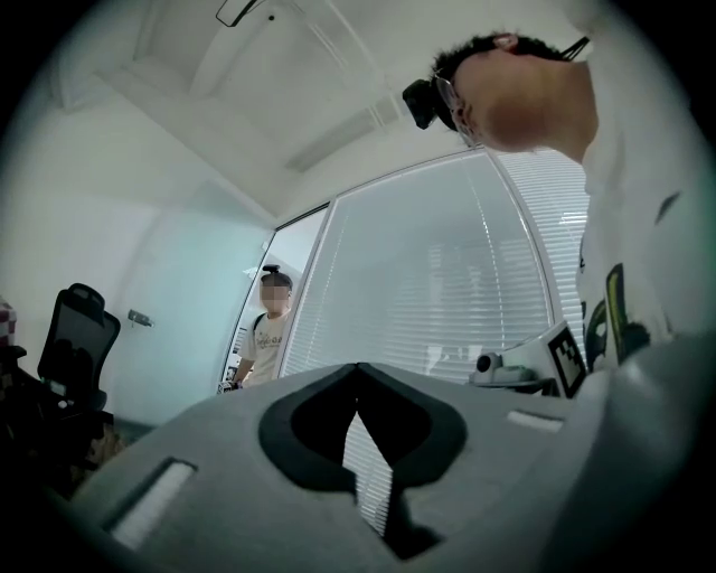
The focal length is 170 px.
Along the camera's viewing axis, the surface at [385, 228] is 913 mm out.
The depth at the surface at [417, 170] is 1011 mm.
The surface at [425, 228] is at a depth of 771 mm.
In camera coordinates, the surface at [434, 238] has a depth of 720 mm.
